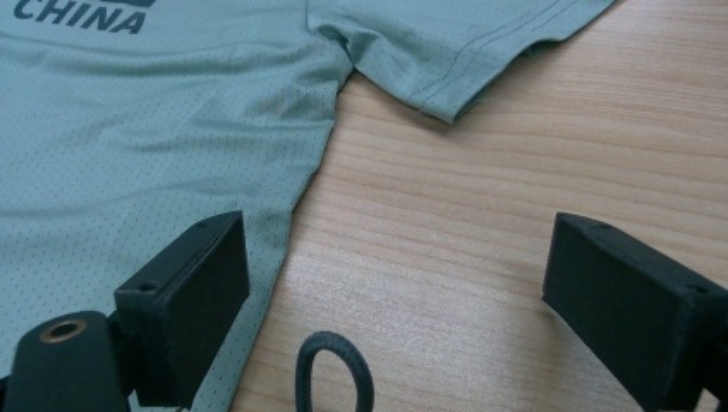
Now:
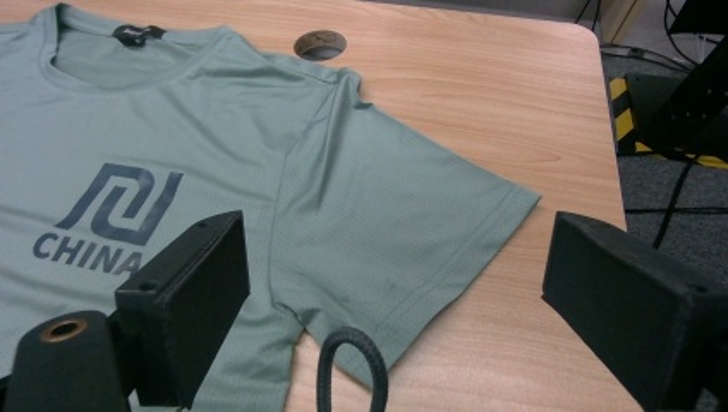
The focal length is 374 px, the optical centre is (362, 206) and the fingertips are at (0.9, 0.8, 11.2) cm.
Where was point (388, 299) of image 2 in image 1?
[470, 32]
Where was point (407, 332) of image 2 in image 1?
[499, 55]
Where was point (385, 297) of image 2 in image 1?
[465, 30]
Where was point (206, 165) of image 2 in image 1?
out of view
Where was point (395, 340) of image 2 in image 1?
[481, 66]
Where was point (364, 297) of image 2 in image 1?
[436, 28]
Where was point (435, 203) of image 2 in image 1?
out of view
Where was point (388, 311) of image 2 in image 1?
[470, 39]
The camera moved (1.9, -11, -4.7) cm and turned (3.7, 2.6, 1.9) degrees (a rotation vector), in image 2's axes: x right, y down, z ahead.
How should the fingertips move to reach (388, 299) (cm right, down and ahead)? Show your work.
In image 1: (470, 32)
Lens distortion: small
Without the rotation = (470, 32) rotated by (-3.7, -2.6, -1.9) degrees = (444, 59)
Parallax in y = 59 - 299 = -240 px
Pixels from centre = 59 - 206 = -147 px
Depth = (focal length × move down - pixels from centre × move ahead) / parallax = (374 × (-11) - (-147) × (-4.7)) / (-240) = (-4114 - 690.9) / (-240) = -4804.9 / (-240) = 20.0 cm
Right of the camera = (x - centre x) × depth / focal length = (388 - 362) × 20.0 / 374 = 1.4 cm
Down from the camera = (y - centre y) × depth / focal length = (299 - 206) × 20.0 / 374 = 5.0 cm
From the fingertips = (right, down, depth) - fingertips = (1.4, 5.0, 20.0) - (0.9, 0.8, 11.2) = (0.5, 4.2, 8.8) cm
Between the fingers? no
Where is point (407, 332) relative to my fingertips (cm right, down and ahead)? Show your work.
In image 1: (499, 55)
Lens distortion: small
Without the rotation = (499, 55) rotated by (-3.7, -2.6, -1.9) degrees = (473, 80)
Parallax in y = 80 - 332 = -252 px
Pixels from centre = 80 - 206 = -126 px
Depth = (focal length × move down - pixels from centre × move ahead) / parallax = (374 × (-11) - (-126) × (-4.7)) / (-252) = (-4114 - 592.2) / (-252) = -4706.2 / (-252) = 18.7 cm
Right of the camera = (x - centre x) × depth / focal length = (407 - 362) × 18.7 / 374 = 2.2 cm
Down from the camera = (y - centre y) × depth / focal length = (332 - 206) × 18.7 / 374 = 6.3 cm
From the fingertips = (right, down, depth) - fingertips = (2.2, 6.3, 18.7) - (0.9, 0.8, 11.2) = (1.3, 5.5, 7.5) cm
Between the fingers? no
